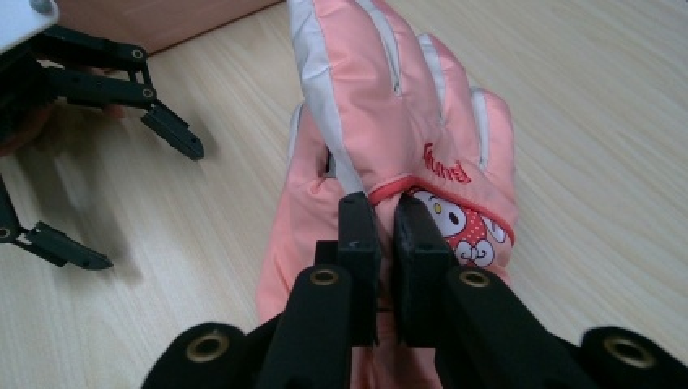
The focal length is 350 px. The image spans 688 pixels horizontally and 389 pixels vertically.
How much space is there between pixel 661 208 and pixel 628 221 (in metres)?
0.026

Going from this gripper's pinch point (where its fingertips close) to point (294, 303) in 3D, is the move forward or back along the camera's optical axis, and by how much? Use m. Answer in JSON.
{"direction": "back", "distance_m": 0.051}

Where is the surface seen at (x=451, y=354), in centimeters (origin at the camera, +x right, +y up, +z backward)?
(2.2, -3.2, -7.0)

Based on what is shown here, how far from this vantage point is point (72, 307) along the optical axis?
0.201 meters

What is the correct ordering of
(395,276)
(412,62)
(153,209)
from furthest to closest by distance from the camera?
(153,209)
(412,62)
(395,276)

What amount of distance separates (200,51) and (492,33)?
245 mm

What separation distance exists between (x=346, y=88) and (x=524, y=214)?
0.591 feet

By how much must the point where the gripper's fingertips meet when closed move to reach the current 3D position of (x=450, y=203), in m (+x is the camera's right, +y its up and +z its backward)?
(0.026, 0.004, -0.004)

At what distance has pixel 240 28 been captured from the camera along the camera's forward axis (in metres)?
0.299

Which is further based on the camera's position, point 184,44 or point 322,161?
point 184,44

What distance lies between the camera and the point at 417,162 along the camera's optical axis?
0.111 m

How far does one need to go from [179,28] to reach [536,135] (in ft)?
0.928

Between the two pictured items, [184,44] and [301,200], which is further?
[184,44]

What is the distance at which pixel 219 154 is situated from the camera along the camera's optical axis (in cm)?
24.4

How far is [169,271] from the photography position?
0.688 ft

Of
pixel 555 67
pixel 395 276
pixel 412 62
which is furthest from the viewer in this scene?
pixel 555 67

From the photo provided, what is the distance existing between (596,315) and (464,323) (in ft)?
0.636

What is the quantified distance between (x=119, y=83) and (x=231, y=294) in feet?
0.449

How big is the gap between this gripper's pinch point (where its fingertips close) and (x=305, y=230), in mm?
36

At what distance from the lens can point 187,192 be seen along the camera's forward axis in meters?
0.232

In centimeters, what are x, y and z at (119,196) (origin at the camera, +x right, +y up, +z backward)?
(-14.7, -0.2, -23.1)

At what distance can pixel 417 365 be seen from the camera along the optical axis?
89 mm

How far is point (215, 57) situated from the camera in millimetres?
284

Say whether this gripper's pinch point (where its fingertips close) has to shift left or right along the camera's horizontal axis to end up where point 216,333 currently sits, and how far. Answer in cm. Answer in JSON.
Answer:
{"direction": "left", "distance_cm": 2.9}

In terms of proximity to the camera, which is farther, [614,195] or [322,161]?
[614,195]

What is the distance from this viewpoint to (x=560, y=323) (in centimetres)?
19.9

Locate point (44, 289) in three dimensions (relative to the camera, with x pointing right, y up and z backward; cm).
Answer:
(-17.5, -5.6, -20.5)
